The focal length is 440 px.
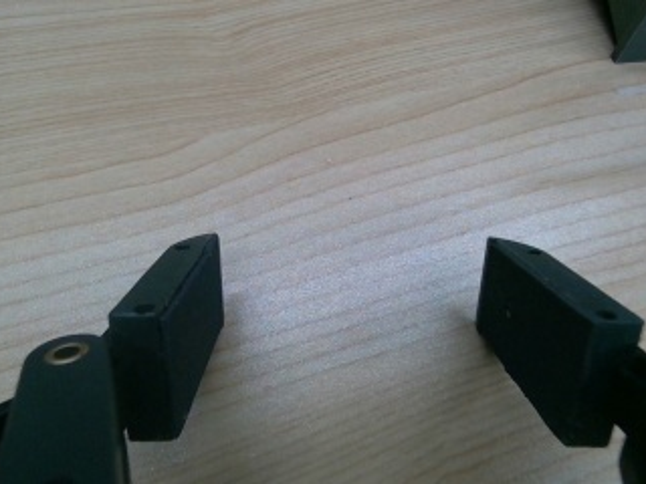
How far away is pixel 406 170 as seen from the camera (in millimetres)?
134

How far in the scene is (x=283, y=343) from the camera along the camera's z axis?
107 mm

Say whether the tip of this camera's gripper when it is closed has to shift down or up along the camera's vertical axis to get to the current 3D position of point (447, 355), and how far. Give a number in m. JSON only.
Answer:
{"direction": "down", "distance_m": 0.020}

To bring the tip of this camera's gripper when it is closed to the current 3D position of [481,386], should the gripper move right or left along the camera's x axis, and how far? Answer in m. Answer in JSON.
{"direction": "right", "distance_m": 0.031}

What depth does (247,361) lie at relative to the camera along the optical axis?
0.105 metres

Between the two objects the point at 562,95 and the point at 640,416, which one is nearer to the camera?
the point at 640,416

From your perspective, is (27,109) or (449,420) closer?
(449,420)

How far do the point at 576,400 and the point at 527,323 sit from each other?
0.049 ft

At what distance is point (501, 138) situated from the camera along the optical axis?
0.141 metres

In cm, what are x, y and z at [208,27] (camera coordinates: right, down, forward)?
(-4.3, -8.2, 16.4)

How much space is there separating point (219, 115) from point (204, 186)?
0.028m

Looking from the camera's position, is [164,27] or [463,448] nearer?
[463,448]

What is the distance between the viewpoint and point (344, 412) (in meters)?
0.100

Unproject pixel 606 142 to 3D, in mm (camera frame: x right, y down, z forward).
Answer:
(90, -32, 141)

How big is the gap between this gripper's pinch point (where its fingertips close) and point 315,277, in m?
0.008

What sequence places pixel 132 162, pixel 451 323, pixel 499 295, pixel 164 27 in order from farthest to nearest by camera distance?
1. pixel 164 27
2. pixel 132 162
3. pixel 451 323
4. pixel 499 295

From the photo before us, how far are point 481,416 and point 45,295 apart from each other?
112mm

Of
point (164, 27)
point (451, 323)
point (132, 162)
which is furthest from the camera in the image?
point (164, 27)

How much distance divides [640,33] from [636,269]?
0.088m

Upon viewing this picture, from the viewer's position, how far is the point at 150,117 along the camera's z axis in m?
0.141

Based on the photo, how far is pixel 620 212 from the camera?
129mm

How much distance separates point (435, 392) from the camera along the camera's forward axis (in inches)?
4.06

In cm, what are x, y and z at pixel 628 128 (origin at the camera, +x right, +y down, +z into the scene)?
(9.9, -3.7, 14.5)

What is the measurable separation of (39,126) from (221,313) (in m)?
0.094

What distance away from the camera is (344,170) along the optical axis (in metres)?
0.133

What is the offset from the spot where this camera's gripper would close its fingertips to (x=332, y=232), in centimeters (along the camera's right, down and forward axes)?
(-0.3, -1.0, 0.9)

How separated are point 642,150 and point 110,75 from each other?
178mm
